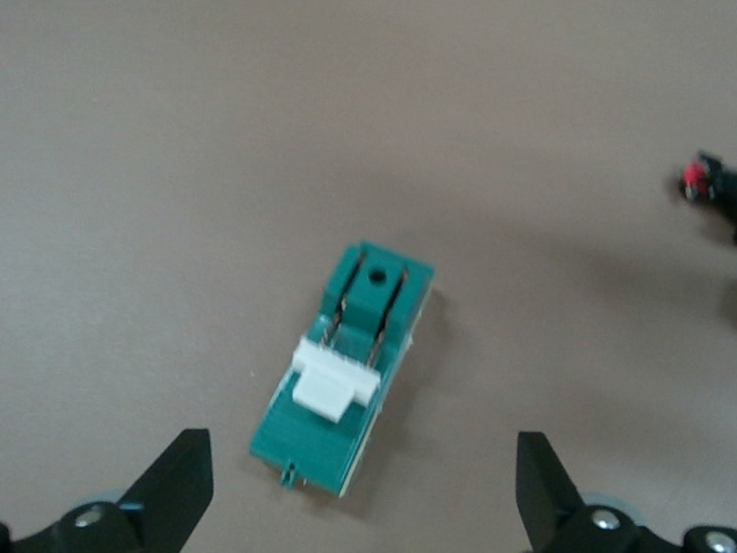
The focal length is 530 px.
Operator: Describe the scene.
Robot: A teal rectangular device with a white sliding piece and two metal strips lies on a plain greyish-beige surface. Two black gripper fingers reach in from the bottom corners. A small dark object with a red part is partly visible at the right edge.
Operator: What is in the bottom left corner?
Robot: A black gripper finger
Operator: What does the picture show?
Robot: A teal plastic device with a white piece on it lies on a plain surface between two black gripper fingers, with a dark and red object at the right edge.
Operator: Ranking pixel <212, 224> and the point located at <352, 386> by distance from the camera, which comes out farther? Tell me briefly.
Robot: The farther one is pixel <212, 224>.
